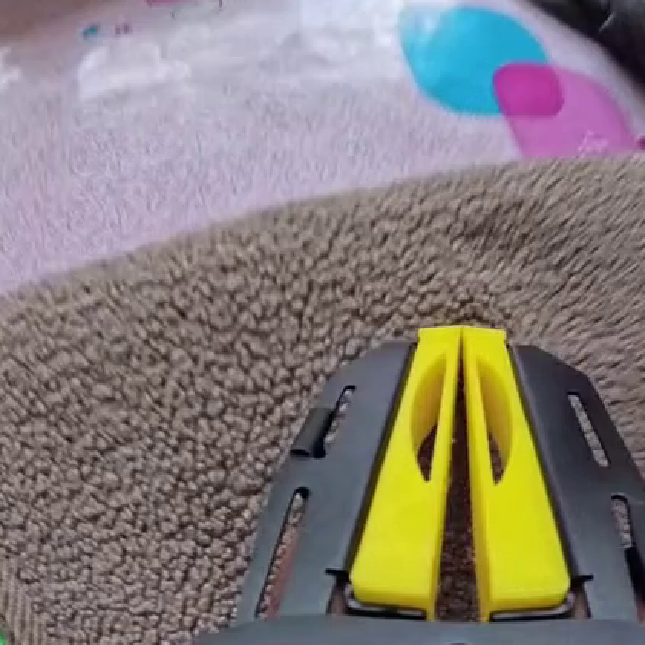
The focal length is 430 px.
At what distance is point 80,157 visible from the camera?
233mm

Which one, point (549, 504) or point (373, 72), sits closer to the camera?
point (549, 504)

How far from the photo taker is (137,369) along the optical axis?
6.54 inches

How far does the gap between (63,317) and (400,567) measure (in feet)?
0.551

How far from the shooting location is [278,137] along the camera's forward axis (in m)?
0.240

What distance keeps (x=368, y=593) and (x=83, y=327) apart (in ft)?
0.518

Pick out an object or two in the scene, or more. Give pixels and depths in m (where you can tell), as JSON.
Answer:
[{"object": "pink patterned mat", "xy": [210, 98], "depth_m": 0.245}, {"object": "brown vest", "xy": [317, 313]}]

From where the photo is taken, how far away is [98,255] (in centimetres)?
22.0

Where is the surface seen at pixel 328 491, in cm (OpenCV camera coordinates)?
(0.0, 3.1, 7.8)

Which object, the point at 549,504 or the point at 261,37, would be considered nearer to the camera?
the point at 549,504

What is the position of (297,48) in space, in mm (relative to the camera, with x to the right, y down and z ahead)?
(-26, -179, 259)

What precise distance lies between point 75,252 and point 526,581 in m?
0.245

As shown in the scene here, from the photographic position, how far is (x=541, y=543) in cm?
6.0

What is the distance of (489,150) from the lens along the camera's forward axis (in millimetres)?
245

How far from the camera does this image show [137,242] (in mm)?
222

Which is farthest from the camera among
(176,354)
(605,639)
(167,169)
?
(167,169)

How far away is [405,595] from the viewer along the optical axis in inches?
2.33
